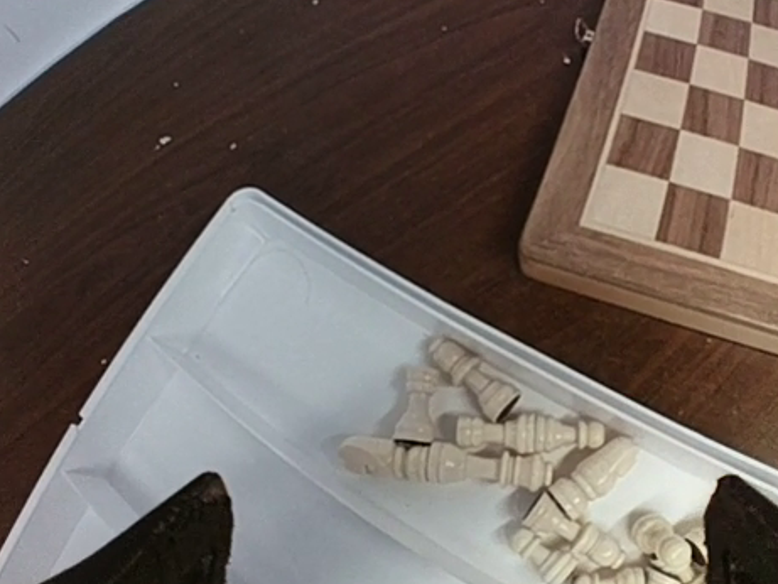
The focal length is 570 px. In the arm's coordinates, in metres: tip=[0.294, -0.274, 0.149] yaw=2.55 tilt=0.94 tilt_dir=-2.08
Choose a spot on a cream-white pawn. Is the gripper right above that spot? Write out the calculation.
Cream-white pawn: at (534, 432)
Spot straight below the gripper: (504, 514)
Offset right in the picture ~ 0.013 m
Offset up in the picture ~ 0.031 m
Picture right, in the arm's axes = (cos(yaw), sin(yaw)) = (cos(2.55), sin(2.55)) = (-0.830, 0.558)
Picture up, in the arm's axes = (-sin(yaw), cos(yaw)) = (-0.558, -0.830)
Move = offset right * picture right + offset up * picture up = 0.013 * (-0.830, 0.558) + 0.031 * (-0.558, -0.830) = (-0.028, -0.018) m
New position = tip + move = (0.294, -0.274) + (-0.028, -0.018) = (0.266, -0.292) m
Distance to move = sqrt((-0.028)**2 + (-0.018)**2) = 0.033 m
Lined up (within 0.02 m)? 0.033 >= 0.02, so no
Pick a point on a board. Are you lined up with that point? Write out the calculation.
Board: at (713, 200)
Spot straight below the gripper: (504, 514)
Offset right in the picture ~ 0.097 m
Offset up in the picture ~ 0.126 m
Picture right, in the arm's axes = (cos(yaw), sin(yaw)) = (cos(2.55), sin(2.55)) = (-0.830, 0.558)
Picture up, in the arm's axes = (-sin(yaw), cos(yaw)) = (-0.558, -0.830)
Move = offset right * picture right + offset up * picture up = 0.097 * (-0.830, 0.558) + 0.126 * (-0.558, -0.830) = (-0.151, -0.050) m
New position = tip + move = (0.294, -0.274) + (-0.151, -0.050) = (0.143, -0.324) m
Distance to move = sqrt((-0.151)**2 + (-0.050)**2) = 0.159 m
Lined up (within 0.02 m)? 0.159 >= 0.02, so no
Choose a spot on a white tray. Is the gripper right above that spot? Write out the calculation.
White tray: at (274, 343)
Spot straight below the gripper: (504, 514)
Offset right in the picture ~ -0.106 m
Offset up in the picture ~ 0.073 m
Picture right, in the arm's axes = (cos(yaw), sin(yaw)) = (cos(2.55), sin(2.55)) = (-0.830, 0.558)
Picture up, in the arm's axes = (-sin(yaw), cos(yaw)) = (-0.558, -0.830)
Move = offset right * picture right + offset up * picture up = -0.106 * (-0.830, 0.558) + 0.073 * (-0.558, -0.830) = (0.047, -0.120) m
New position = tip + move = (0.294, -0.274) + (0.047, -0.120) = (0.341, -0.394) m
Distance to move = sqrt(0.047**2 + (-0.120)**2) = 0.129 m
Lined up (within 0.02 m)? 0.129 >= 0.02, so no
